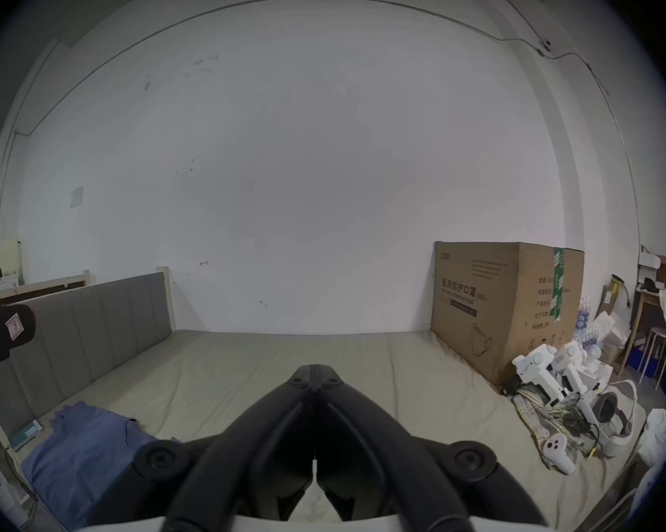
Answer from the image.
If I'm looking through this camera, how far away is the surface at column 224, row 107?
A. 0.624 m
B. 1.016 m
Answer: B.
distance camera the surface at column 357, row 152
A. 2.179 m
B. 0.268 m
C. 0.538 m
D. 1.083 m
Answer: D.
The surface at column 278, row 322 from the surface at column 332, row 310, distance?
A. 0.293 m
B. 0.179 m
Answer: A.
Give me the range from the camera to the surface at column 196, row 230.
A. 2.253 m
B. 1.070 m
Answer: B.
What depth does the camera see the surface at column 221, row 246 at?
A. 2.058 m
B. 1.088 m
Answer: B.
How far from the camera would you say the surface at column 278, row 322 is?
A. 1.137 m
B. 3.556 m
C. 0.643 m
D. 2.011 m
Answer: A.
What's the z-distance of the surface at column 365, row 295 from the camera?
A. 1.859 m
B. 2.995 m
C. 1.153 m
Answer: C.
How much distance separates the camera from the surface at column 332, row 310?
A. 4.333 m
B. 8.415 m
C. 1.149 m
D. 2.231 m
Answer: C.
